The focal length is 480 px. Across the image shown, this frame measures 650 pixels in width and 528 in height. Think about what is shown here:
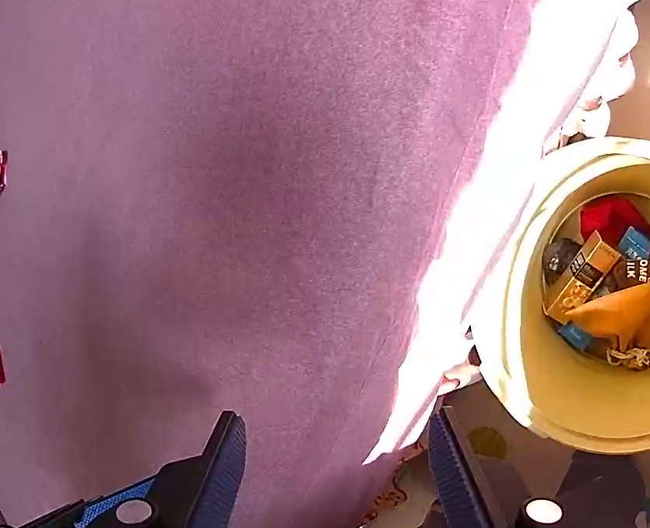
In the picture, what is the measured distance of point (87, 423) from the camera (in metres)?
0.44

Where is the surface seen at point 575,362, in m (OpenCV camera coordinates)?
(0.320, 0.121, 0.540)

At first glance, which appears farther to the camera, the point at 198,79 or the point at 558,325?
the point at 558,325

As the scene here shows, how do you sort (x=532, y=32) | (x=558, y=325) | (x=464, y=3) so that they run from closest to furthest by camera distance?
(x=464, y=3), (x=532, y=32), (x=558, y=325)

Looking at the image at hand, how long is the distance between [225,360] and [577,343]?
478 mm

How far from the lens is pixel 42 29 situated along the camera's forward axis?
47.8 cm

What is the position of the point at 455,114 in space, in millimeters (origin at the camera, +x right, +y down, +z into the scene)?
(63, -74, 219)

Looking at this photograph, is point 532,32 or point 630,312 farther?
point 630,312

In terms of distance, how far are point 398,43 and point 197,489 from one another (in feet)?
0.65

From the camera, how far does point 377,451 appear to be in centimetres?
40.3

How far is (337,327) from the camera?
0.828ft

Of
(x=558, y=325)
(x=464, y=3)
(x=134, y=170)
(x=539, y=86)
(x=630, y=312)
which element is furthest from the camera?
(x=558, y=325)

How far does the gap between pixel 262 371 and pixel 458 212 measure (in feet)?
0.48

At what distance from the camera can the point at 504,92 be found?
0.24m

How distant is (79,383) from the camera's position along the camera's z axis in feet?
1.45

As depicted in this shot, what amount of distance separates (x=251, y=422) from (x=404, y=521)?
553mm

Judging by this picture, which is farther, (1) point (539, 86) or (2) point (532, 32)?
(1) point (539, 86)

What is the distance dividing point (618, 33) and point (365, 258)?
28.0cm

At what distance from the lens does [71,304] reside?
434 mm

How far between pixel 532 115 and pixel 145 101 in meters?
0.26

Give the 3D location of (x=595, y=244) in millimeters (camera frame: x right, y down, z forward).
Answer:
(335, -29, 525)

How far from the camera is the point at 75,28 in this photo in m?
0.41

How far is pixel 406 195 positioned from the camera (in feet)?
0.74
